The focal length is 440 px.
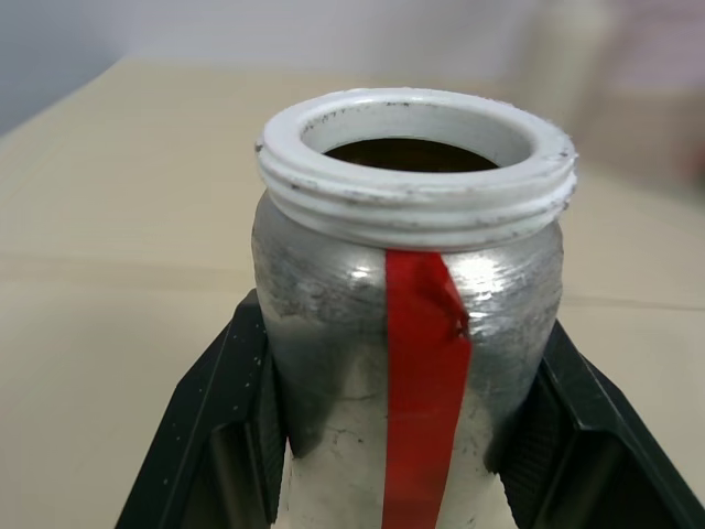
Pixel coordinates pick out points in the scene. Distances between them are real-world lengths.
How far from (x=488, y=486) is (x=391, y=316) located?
41 millimetres

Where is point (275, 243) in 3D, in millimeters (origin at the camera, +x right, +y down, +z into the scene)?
(-10, -3, 58)

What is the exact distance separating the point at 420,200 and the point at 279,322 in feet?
0.09

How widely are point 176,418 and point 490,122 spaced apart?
0.06 metres

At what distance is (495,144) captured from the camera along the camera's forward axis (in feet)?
0.21

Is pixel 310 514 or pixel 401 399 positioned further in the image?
pixel 310 514

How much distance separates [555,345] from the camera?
0.227ft

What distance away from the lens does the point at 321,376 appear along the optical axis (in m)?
0.06

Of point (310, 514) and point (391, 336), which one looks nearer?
point (391, 336)

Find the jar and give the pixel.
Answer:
[409, 332]

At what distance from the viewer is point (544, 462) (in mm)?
62

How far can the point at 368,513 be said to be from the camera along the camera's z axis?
0.233 ft

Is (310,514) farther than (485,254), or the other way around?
(310,514)

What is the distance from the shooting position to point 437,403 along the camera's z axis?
5.8 cm

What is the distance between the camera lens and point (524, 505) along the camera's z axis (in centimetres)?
6.8

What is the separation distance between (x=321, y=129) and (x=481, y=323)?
1.44 inches

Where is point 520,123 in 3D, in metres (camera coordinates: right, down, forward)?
(0.025, -0.021, 0.063)

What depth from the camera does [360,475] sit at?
6.7cm
